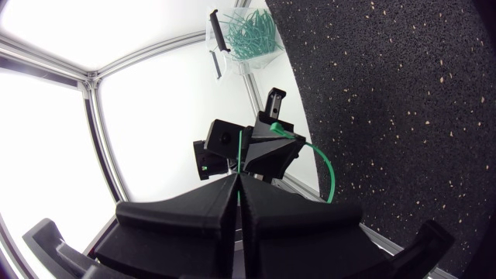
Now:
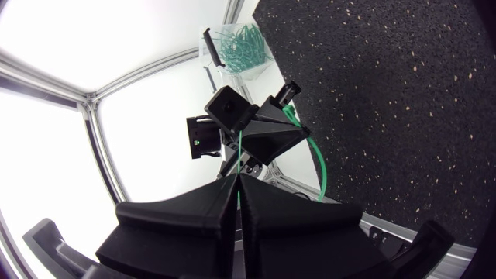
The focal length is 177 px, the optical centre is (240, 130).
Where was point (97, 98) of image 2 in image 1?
[98, 77]
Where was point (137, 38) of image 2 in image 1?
[142, 17]
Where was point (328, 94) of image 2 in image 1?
[341, 93]
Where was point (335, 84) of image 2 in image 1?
[349, 83]
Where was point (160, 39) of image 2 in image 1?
[166, 19]
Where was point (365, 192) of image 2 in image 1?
[366, 203]
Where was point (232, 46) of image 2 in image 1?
[241, 32]
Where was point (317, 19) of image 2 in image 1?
[336, 9]
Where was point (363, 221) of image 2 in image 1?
hidden
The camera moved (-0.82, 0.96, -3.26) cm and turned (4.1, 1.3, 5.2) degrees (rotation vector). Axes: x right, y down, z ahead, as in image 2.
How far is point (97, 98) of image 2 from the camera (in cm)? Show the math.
Same point in image 1: (98, 77)
Lens distortion: too large to triangulate
Estimated depth: about 63.9 cm
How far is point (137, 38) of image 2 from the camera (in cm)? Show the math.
Same point in image 1: (142, 17)
Lens distortion: too large to triangulate
Estimated depth: about 48.5 cm
